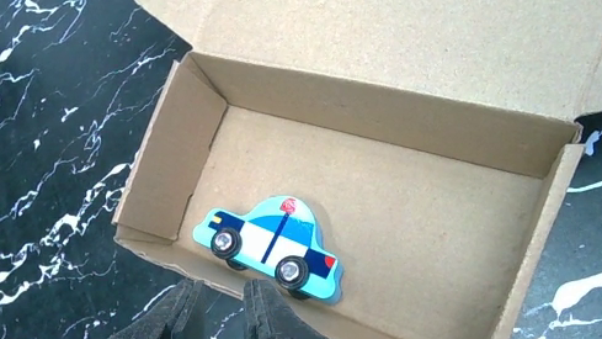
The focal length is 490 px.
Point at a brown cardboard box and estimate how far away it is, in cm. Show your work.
Position in the image: (398, 83)
Endpoints: (143, 144), (579, 144)
Size in the image = 579 − 143 = 436 px
True size ≈ 18.5 cm
Distance from the camera = focal length × true size ÷ size in the image = 490 × 18.5 ÷ 436 = 20.8 cm
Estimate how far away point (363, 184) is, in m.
0.245
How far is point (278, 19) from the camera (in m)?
0.226
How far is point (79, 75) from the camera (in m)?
0.349
